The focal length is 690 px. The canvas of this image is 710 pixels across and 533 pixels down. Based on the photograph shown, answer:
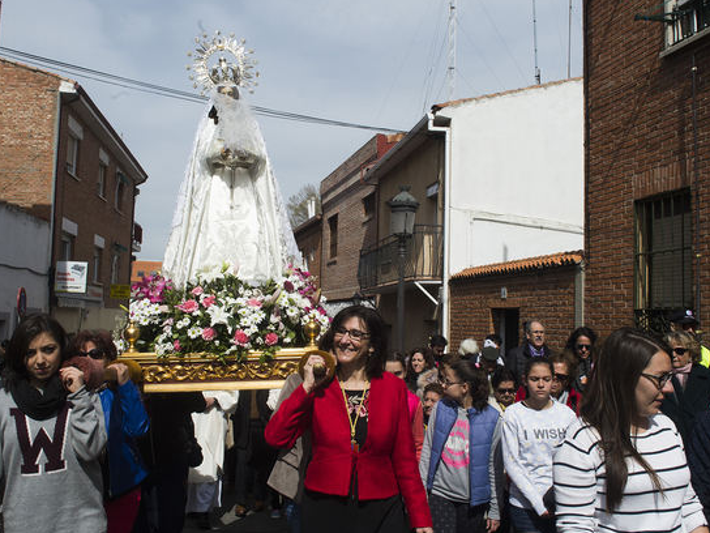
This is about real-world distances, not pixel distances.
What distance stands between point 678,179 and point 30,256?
1528 centimetres

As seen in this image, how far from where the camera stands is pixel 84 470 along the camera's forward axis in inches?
120

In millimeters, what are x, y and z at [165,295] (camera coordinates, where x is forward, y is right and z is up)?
(4470, -1250, -193)

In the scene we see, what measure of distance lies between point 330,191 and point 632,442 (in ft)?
82.7

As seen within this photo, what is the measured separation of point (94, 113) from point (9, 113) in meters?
2.87

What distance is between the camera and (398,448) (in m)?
3.32

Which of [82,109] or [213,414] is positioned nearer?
[213,414]

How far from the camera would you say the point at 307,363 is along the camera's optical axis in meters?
3.18

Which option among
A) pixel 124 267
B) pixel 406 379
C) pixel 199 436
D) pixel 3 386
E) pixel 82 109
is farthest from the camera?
pixel 124 267

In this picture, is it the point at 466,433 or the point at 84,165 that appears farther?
the point at 84,165

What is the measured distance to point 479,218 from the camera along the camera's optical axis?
621 inches

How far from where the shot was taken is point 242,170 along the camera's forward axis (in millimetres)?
5774

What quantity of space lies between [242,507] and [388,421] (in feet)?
14.8

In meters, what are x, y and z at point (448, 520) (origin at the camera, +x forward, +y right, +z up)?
(4.80, 0.64, -1.76)

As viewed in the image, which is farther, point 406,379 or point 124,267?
point 124,267

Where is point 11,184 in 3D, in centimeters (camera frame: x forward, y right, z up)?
(1845, -943, 224)

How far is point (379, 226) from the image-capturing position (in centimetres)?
2081

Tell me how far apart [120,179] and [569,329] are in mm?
20726

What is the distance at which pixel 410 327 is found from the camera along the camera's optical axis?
1872 cm

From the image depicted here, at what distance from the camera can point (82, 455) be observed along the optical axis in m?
3.00

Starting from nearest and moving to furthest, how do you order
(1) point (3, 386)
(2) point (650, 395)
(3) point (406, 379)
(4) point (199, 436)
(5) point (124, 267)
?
1. (2) point (650, 395)
2. (1) point (3, 386)
3. (4) point (199, 436)
4. (3) point (406, 379)
5. (5) point (124, 267)

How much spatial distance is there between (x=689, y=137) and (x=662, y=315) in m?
2.11

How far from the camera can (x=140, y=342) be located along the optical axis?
4257 millimetres
